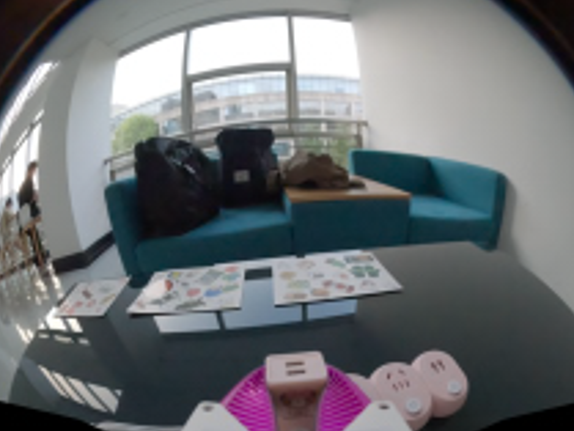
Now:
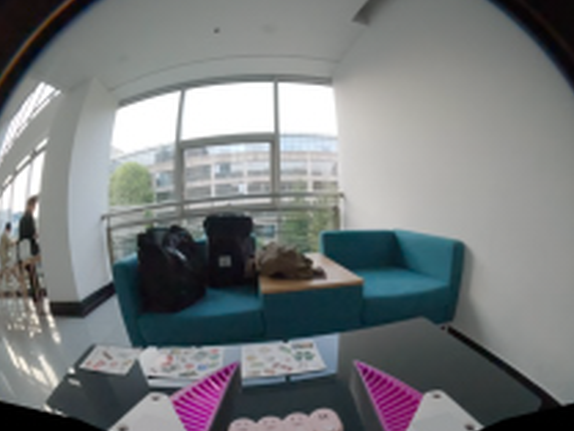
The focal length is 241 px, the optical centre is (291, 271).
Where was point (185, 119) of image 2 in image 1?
[191, 56]
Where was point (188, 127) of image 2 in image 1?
[195, 63]
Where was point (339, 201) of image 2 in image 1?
[362, 130]
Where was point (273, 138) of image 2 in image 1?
[289, 67]
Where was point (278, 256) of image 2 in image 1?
[309, 161]
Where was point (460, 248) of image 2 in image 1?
[502, 181]
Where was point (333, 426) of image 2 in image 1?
[458, 383]
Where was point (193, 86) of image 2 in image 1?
[199, 25]
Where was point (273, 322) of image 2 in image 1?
[304, 240]
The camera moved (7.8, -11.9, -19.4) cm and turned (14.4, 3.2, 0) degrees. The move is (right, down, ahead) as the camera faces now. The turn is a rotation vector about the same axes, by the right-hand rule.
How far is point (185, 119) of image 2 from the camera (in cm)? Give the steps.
In image 1: (191, 56)
Lens distortion: too large to triangulate
Depth ≈ 256.2 cm
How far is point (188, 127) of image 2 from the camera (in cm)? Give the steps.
In image 1: (195, 63)
Lens distortion: too large to triangulate
Depth ≈ 260.2 cm
